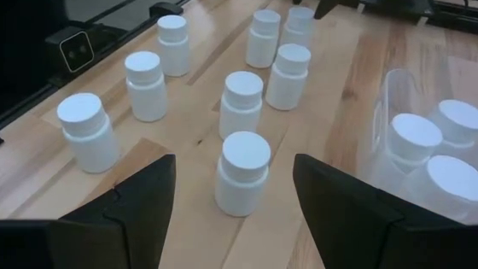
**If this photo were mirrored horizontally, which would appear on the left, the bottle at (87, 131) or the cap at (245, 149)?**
The cap

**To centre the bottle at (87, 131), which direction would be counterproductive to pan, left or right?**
Right

